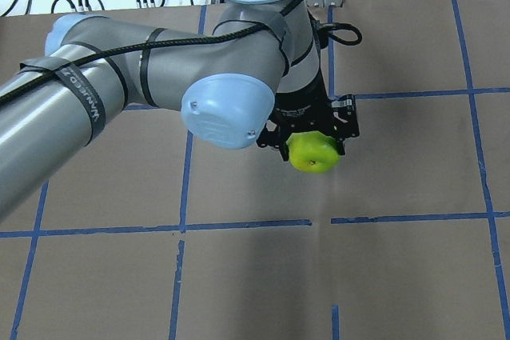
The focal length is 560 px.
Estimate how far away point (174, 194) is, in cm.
92.0
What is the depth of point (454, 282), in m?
0.83
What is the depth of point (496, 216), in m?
0.87
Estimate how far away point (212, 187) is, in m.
0.92
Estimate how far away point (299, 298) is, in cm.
83.4
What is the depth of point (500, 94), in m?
0.96
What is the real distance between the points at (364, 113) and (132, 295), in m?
0.48
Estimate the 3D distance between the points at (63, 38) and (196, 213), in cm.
41.4
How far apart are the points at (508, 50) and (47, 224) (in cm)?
84.5
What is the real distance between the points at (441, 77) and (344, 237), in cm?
35.2
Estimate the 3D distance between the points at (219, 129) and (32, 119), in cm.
15.4
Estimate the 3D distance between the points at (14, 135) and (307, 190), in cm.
54.2
